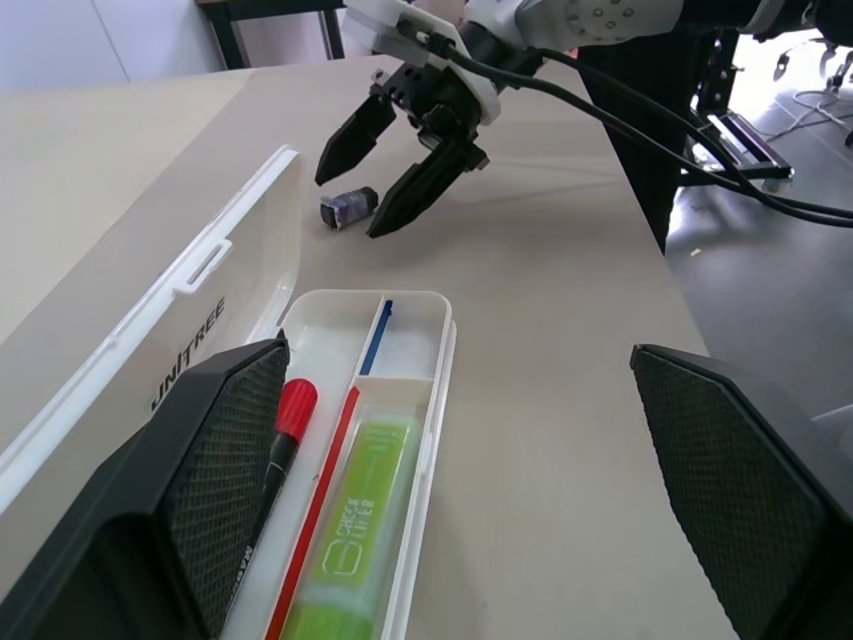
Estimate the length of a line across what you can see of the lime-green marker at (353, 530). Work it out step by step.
True size ≈ 2.4 cm
Endpoints: (325, 521), (391, 543)
Apparent size = sqrt((391 - 325)^2 + (543 - 521)^2) = 70 px
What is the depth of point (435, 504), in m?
0.197
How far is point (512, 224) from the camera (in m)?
0.339
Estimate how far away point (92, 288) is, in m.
0.330
